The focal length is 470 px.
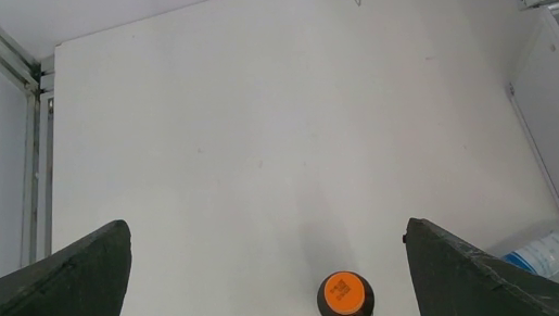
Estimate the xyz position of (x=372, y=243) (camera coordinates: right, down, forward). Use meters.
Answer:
(0.088, 0.081, 0.439)

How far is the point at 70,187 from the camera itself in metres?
0.52

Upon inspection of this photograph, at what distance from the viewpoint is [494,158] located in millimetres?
457

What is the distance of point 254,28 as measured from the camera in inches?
22.84

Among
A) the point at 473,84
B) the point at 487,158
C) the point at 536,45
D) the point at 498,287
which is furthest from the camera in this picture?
the point at 473,84

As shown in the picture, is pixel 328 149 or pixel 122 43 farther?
pixel 122 43

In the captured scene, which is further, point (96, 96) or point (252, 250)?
point (96, 96)

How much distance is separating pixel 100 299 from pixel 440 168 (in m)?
0.40

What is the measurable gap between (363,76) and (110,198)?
30.9 centimetres

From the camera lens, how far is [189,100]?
1.800 feet

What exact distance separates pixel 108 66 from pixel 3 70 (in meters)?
0.14

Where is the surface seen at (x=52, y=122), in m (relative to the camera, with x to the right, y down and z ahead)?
(-0.285, -0.045, 0.586)

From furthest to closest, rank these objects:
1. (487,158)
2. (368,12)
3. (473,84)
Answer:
(368,12), (473,84), (487,158)

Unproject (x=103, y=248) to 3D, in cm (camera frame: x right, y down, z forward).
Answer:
(-4.7, 2.4, 12.4)

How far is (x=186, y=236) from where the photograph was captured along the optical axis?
1.555ft

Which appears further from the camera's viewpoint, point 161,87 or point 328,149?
point 161,87

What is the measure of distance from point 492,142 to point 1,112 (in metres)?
0.56

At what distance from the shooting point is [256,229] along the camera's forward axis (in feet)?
1.52

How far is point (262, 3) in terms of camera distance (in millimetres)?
596

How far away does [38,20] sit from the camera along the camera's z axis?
58.2cm

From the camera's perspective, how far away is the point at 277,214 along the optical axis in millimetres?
468

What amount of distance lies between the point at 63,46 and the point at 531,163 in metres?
0.58

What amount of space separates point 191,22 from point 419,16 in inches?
11.00
